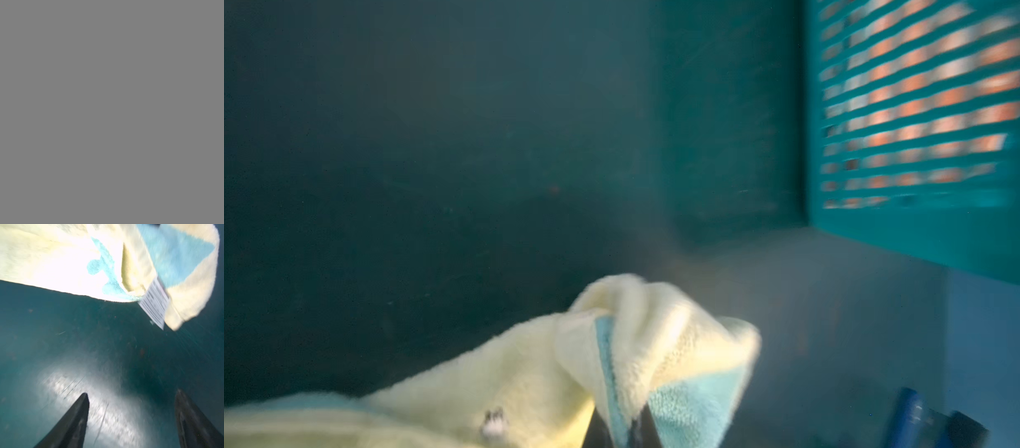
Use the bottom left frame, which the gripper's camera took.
(1) How big is the gap between the gripper tips and the care label @ (156, 301), in cm? Reply in plain English.
Solution: The distance from the fingertips to the care label @ (156, 301) is 10.0 centimetres.
